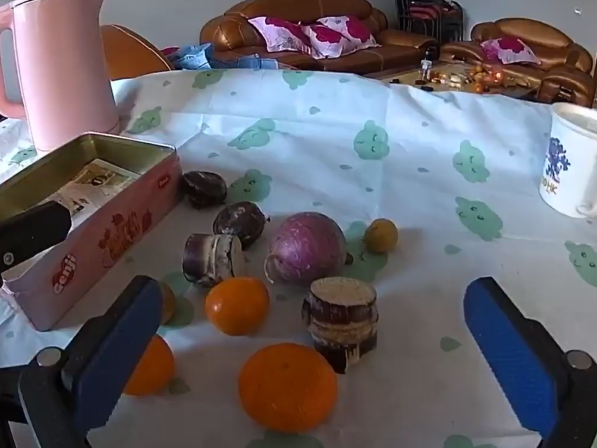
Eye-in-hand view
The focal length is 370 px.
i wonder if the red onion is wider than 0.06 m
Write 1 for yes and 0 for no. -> 0
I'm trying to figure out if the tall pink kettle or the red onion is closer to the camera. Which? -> the red onion
